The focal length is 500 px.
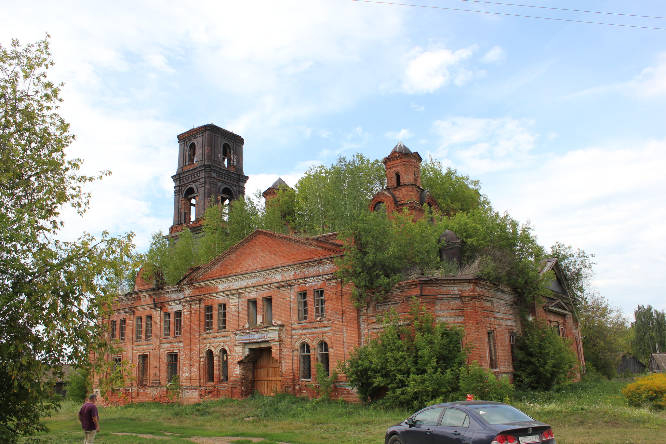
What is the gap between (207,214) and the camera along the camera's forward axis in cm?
3884

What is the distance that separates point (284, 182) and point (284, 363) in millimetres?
26859

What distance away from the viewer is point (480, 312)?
789 inches

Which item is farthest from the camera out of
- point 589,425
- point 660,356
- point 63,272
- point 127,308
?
point 660,356

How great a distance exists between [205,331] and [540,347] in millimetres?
16901

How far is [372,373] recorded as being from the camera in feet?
63.1

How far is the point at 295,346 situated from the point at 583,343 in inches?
1026

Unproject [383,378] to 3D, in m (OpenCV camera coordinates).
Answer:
(1.92, 5.94, 18.80)

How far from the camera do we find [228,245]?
115 ft

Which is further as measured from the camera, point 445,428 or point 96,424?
point 96,424

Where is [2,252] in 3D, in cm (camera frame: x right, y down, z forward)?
(-729, 67, 1095)

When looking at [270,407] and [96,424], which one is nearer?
[96,424]

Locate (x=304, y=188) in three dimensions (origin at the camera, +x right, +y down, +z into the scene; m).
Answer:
(-2.30, -2.76, 40.56)

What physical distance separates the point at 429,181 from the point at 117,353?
35.8 metres

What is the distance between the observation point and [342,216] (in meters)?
28.6

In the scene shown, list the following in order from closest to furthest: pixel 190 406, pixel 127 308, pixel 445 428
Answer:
pixel 445 428
pixel 190 406
pixel 127 308

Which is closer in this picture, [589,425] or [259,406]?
[589,425]

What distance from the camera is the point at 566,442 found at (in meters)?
11.8

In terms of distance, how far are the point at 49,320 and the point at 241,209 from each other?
26355mm

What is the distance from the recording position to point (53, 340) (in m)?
10.7

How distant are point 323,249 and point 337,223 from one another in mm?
5338

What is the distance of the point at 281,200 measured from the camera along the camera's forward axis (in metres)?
42.2

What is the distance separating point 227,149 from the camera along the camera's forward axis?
4853cm
